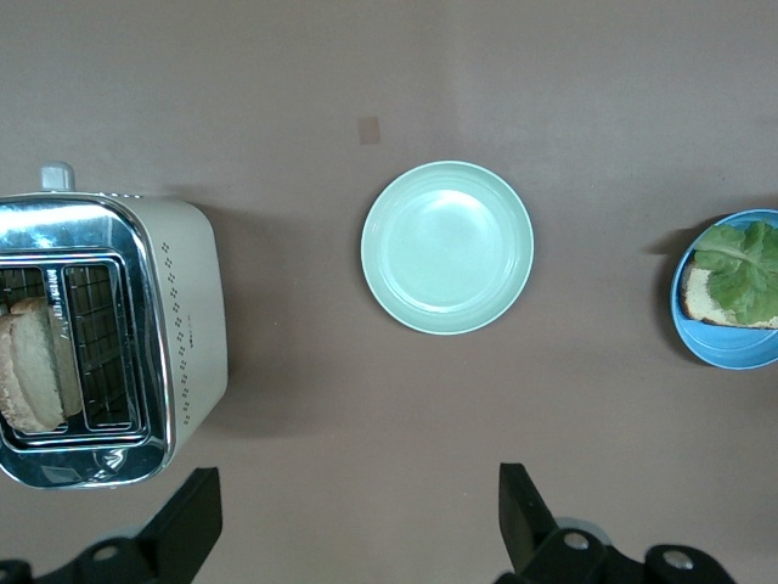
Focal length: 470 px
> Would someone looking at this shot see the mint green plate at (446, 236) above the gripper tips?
yes
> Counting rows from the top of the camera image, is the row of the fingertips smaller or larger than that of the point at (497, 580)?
smaller
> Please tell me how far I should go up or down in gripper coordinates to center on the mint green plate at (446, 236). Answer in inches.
up 3.9 in
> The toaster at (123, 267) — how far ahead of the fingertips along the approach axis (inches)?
8.3 in
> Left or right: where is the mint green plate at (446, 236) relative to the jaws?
right
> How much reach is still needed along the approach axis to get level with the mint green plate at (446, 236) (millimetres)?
401 mm
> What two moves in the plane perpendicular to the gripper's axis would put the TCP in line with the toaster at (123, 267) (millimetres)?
left 203 mm, then up 68 mm
